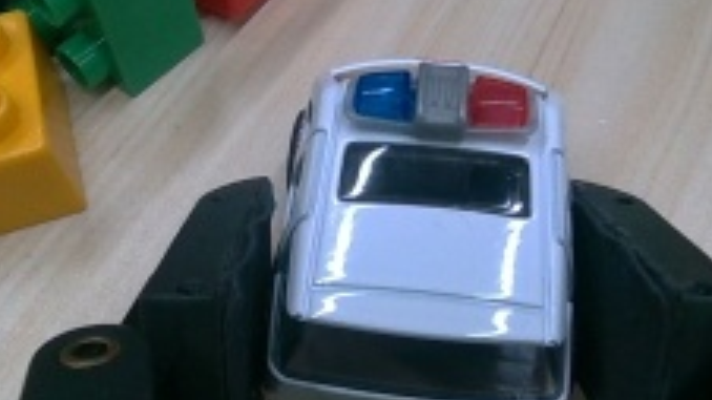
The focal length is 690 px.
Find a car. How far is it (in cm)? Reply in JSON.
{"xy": [420, 300], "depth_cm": 7.4}
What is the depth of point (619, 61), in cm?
13.7
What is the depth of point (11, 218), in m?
0.114
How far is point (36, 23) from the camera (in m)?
0.118
